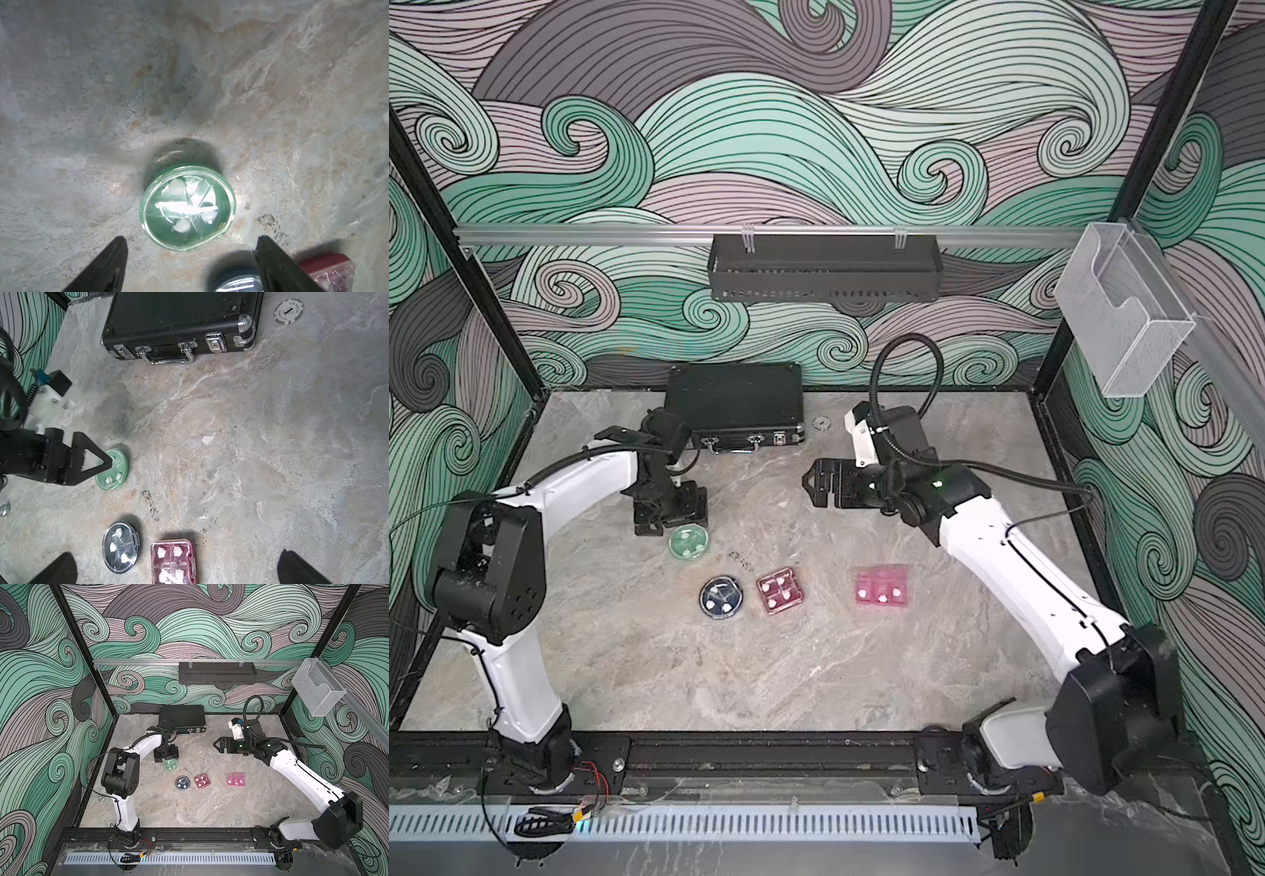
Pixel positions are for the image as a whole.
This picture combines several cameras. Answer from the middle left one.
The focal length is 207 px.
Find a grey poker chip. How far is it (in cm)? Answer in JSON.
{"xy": [287, 311], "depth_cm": 32.8}
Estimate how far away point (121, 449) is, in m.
0.408
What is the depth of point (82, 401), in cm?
50.0
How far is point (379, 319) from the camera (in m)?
0.273
